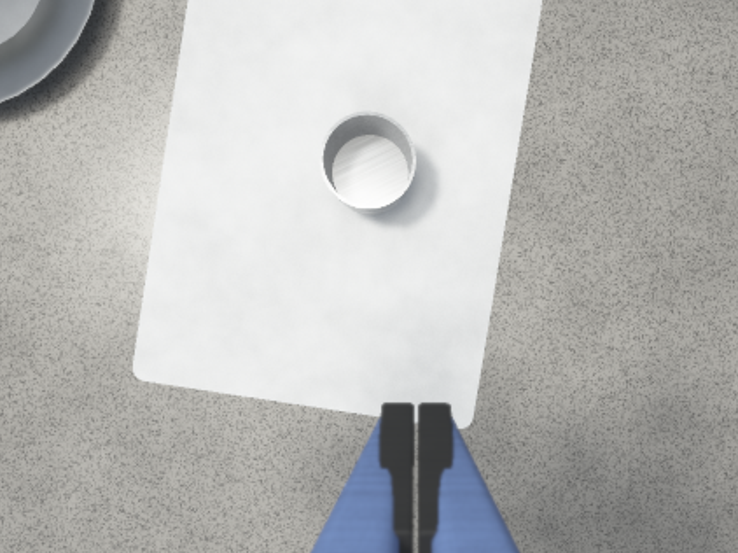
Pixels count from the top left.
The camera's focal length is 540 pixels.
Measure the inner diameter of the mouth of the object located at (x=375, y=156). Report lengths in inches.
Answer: 2.0 inches
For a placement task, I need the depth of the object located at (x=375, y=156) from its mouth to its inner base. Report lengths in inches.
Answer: 1.3 inches
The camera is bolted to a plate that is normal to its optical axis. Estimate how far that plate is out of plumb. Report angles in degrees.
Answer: 86 degrees
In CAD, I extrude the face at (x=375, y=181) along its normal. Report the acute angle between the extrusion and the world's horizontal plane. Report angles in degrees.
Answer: 90 degrees
